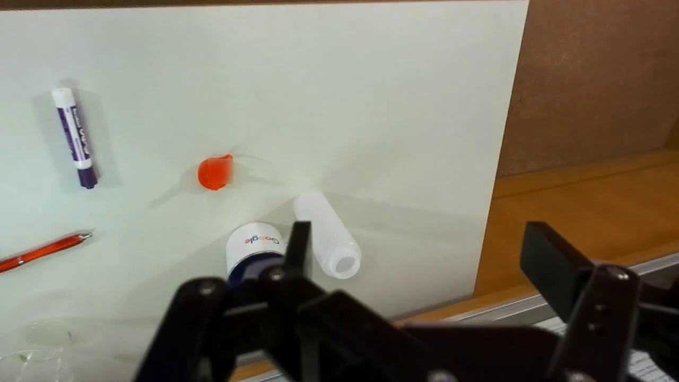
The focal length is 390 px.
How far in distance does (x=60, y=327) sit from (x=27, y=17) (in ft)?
1.364

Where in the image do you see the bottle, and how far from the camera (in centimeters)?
(330,233), 47.6 centimeters

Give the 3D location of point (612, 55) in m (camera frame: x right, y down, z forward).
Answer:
(1.233, -0.624, 1.778)

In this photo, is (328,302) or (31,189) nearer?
(328,302)

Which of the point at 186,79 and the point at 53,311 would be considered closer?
the point at 186,79

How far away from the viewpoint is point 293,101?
52.1 cm

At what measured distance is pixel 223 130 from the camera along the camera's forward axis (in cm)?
50.7

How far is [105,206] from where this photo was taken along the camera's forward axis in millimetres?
504

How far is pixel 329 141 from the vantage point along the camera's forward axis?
565mm

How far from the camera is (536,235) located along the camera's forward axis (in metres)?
0.148

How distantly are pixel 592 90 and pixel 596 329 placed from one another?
84.04 inches

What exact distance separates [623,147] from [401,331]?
2.530m

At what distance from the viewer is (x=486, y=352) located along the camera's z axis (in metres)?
0.087

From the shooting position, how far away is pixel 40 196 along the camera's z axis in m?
0.473

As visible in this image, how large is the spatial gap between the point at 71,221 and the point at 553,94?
186.7 centimetres

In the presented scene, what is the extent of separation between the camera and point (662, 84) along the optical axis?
1.977 m

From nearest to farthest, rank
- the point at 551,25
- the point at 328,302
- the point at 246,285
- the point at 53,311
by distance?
the point at 328,302 → the point at 246,285 → the point at 53,311 → the point at 551,25

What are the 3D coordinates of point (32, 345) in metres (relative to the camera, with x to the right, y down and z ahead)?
(-0.444, 0.218, 0.558)
